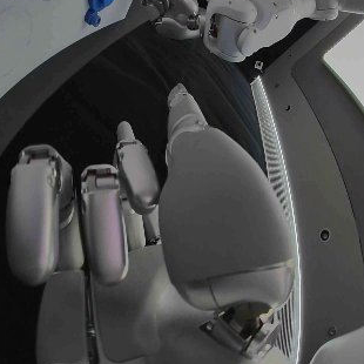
Measured from the camera, point column 274, row 106 is 83 inches away.
Point column 34, row 81 sits 6 inches from the camera.
Of point column 279, row 163 and point column 125, row 0, the one nearer the lens is point column 125, row 0.
From the look of it, point column 37, row 67 is 5 inches from the camera.
